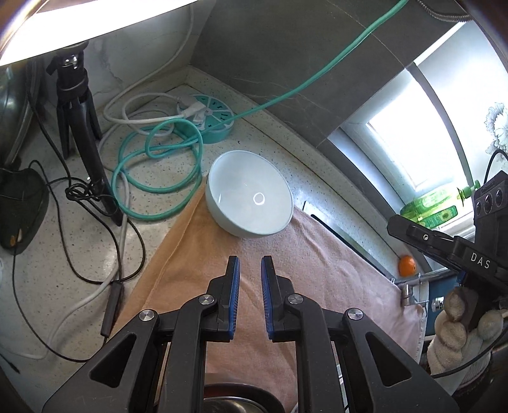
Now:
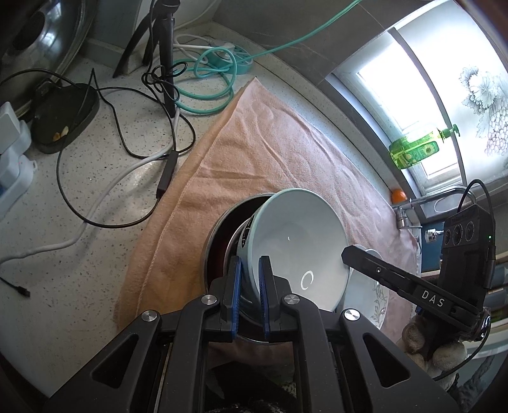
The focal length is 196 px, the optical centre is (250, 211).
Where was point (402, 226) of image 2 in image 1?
[407, 304]
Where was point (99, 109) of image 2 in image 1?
[48, 207]
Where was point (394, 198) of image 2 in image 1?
[402, 267]
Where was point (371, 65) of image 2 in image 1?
[384, 112]
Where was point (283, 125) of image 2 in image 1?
hidden
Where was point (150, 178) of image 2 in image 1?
[99, 306]
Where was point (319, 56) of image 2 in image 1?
[320, 109]
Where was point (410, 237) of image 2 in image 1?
[416, 307]
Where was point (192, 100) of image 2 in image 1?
[145, 195]
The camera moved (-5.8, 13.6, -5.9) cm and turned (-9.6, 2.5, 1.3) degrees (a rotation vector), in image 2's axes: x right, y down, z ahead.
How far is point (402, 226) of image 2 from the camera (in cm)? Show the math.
Same point in image 1: (407, 304)
Lens distortion: too large to triangulate
Depth by eye ~ 47.9 cm
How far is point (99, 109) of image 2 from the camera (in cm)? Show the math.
Same point in image 1: (48, 207)
Lens distortion: too large to triangulate
Depth by eye ~ 20.7 cm
